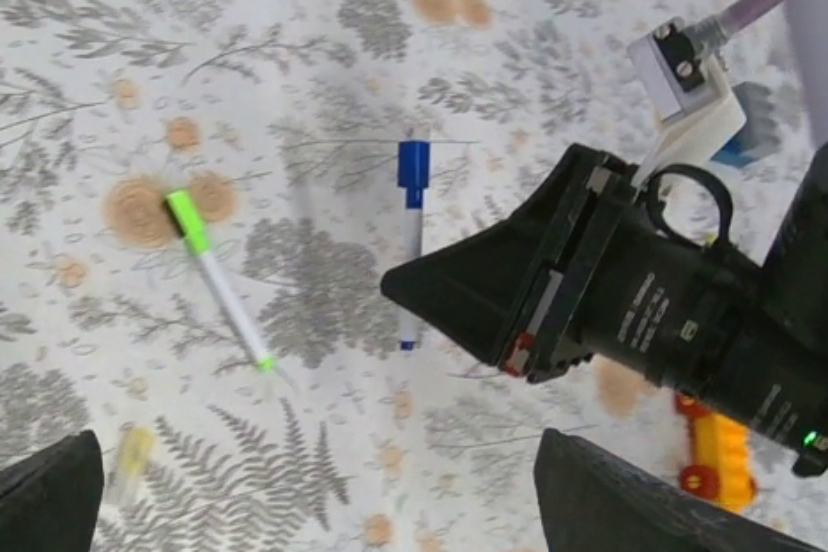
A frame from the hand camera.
Align with the green cap at (181, 202): left or right?
Options: right | left
Answer: left
How far are the gripper fingertips from the blue pen?
Options: 3 centimeters | 14 centimeters | 7 centimeters | 29 centimeters
Answer: 29 centimeters
Camera-to-green cap at (181, 202) range?
Options: 40 centimeters | 22 centimeters
Answer: 40 centimeters
